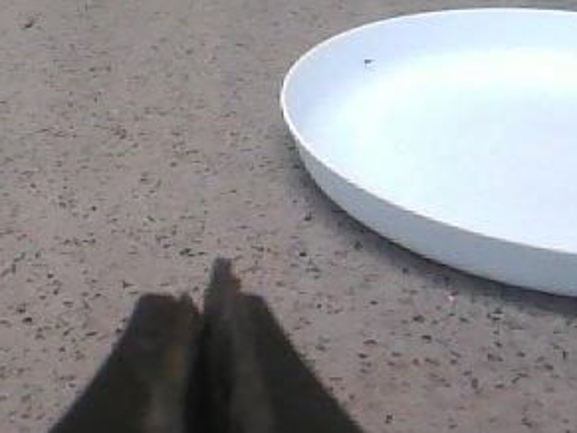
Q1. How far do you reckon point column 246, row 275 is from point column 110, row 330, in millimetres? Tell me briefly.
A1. Point column 110, row 330 lies at a distance from point column 246, row 275 of about 44 mm.

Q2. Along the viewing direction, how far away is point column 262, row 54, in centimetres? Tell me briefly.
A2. From where the picture was taken, point column 262, row 54 is about 41.6 cm away.

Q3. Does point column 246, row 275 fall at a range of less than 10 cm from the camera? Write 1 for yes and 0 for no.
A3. 0

